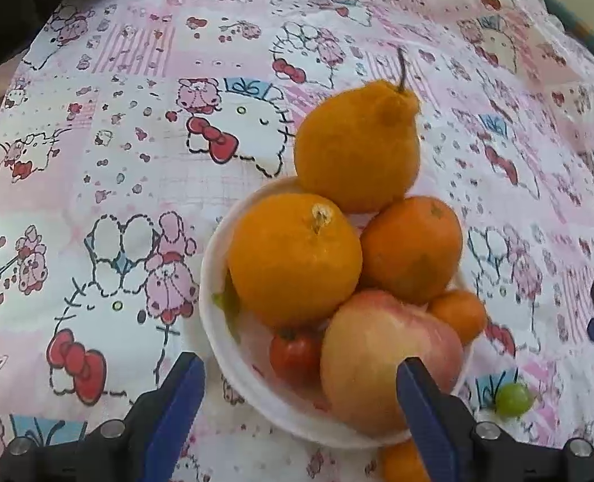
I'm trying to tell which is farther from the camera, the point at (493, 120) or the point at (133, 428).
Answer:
The point at (493, 120)
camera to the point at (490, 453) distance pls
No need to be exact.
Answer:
0.06 meters
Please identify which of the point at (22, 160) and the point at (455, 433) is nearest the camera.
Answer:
The point at (455, 433)
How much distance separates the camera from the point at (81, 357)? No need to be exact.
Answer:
0.17 meters
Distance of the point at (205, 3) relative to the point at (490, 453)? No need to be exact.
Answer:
0.53 meters
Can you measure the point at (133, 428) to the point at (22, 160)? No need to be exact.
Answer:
0.28 meters
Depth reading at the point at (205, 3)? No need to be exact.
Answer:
0.39 meters
